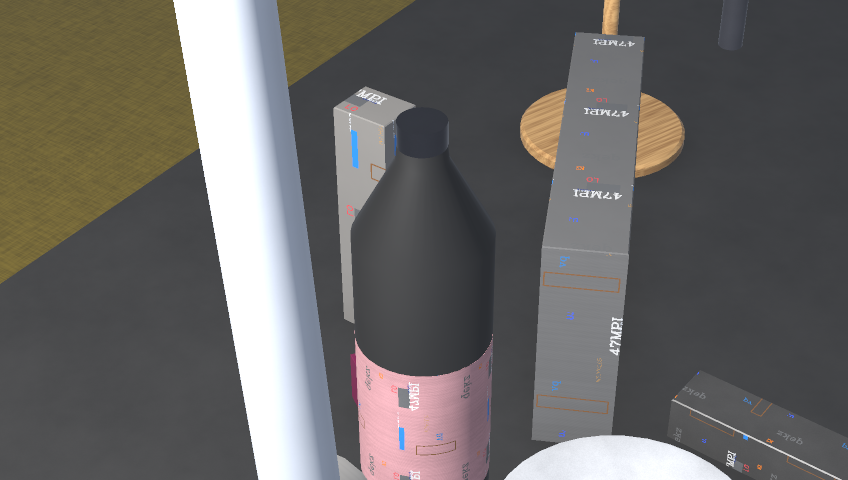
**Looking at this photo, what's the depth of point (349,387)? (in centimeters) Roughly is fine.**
109 cm

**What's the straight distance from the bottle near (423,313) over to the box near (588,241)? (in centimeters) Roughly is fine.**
16 cm

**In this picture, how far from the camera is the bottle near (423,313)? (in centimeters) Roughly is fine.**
84 cm

